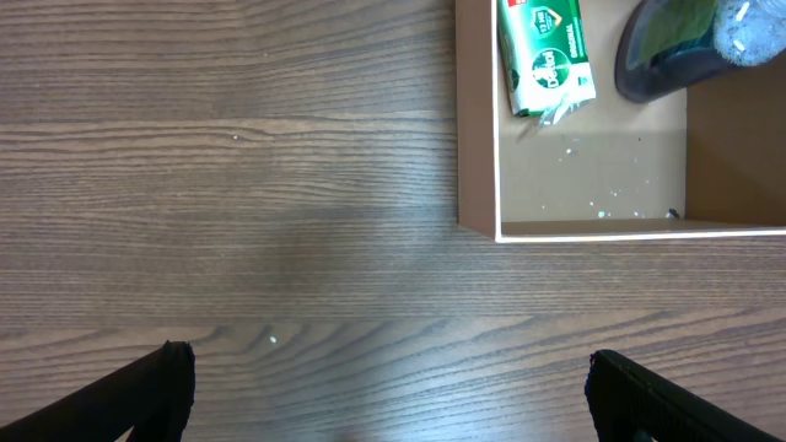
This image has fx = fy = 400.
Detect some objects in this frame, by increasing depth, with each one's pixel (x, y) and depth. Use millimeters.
- dark plastic bottle: [666, 47]; 253 mm
- green soap package: [544, 54]; 278 mm
- brown cardboard box: [708, 158]; 294 mm

